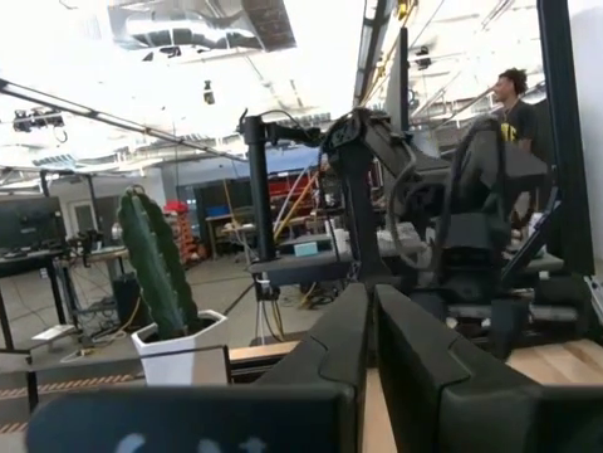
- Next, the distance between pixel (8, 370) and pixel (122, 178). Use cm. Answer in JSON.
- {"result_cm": 216.0}
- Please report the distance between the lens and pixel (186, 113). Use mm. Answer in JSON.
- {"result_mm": 4682}
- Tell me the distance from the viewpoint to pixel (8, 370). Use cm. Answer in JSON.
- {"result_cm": 347.0}
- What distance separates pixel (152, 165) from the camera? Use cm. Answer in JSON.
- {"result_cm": 476.0}
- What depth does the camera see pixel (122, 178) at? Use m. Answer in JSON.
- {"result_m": 4.727}
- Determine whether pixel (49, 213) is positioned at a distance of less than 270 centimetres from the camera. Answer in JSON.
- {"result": false}
